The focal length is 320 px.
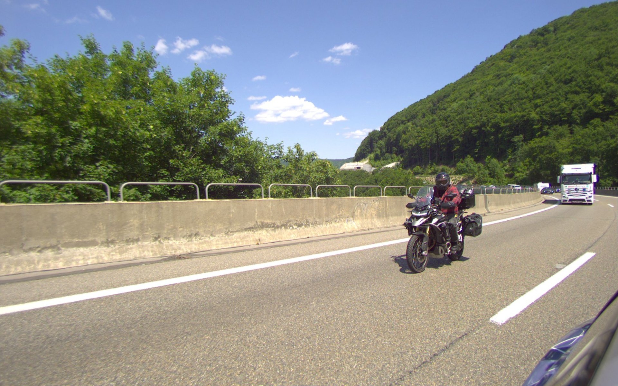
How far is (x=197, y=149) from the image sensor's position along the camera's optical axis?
53.7 feet

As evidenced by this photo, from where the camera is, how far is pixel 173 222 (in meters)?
7.27

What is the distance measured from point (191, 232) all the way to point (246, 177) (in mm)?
8322

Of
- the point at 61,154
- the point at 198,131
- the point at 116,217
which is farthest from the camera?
the point at 198,131

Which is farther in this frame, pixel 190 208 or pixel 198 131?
pixel 198 131

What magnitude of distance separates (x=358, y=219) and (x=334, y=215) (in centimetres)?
126

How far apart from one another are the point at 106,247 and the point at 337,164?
43.9 ft

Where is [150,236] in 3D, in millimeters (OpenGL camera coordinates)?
(-3346, -987, -6944)

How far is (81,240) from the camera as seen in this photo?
6.14 meters

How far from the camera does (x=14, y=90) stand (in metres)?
9.67

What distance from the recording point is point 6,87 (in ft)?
31.7

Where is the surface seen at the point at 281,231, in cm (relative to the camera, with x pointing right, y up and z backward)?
(-67, -115, -914)

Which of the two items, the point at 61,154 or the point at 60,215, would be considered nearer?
the point at 60,215

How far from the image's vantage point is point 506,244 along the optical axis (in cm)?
844

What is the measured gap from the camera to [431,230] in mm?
5851

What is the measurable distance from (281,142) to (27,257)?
12643 millimetres

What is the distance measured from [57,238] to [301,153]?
485 inches

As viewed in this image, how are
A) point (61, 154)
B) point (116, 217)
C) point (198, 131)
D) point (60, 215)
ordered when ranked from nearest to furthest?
point (60, 215)
point (116, 217)
point (61, 154)
point (198, 131)

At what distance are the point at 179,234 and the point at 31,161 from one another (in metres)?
5.52

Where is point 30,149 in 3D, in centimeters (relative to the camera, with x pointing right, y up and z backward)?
(-874, 123, -1017)

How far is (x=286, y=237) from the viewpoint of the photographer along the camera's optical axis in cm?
913

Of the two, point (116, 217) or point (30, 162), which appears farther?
point (30, 162)

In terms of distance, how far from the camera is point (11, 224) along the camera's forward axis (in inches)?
219
